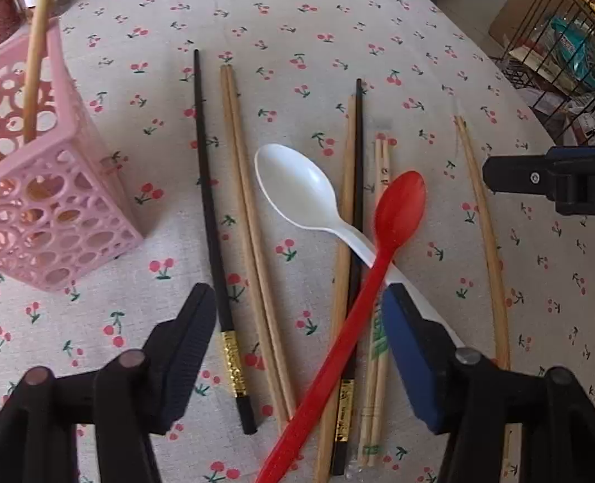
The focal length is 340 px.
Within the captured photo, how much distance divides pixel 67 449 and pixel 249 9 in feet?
1.021

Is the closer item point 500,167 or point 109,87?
point 500,167

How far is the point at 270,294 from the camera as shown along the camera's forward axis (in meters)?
0.167

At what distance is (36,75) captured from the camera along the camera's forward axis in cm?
10.0

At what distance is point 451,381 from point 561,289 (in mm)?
187

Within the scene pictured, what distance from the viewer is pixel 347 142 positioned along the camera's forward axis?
0.205 metres

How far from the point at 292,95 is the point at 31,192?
17.5cm

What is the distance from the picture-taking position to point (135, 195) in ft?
0.587

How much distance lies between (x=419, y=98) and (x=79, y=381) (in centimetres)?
26.3

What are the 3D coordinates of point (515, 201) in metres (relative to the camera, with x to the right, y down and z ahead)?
(0.157, -0.025, 0.210)

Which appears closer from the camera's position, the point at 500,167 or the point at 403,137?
the point at 500,167

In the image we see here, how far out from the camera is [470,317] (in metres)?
0.178

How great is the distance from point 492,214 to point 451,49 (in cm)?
17.2

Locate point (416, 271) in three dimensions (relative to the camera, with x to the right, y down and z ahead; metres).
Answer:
(0.067, 0.018, 0.185)

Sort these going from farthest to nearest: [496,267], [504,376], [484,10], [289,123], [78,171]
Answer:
[484,10] → [289,123] → [496,267] → [78,171] → [504,376]

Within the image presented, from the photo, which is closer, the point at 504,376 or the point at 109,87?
the point at 504,376

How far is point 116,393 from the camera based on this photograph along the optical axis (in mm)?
64

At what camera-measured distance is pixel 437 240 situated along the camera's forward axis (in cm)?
19.3

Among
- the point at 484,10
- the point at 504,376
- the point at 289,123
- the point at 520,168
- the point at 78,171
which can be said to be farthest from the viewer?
the point at 484,10

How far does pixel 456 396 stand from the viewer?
7.0cm

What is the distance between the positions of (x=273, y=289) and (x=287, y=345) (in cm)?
2.9

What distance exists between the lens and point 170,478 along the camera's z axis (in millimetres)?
132

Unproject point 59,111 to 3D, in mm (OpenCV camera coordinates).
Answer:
(-71, -37, 78)
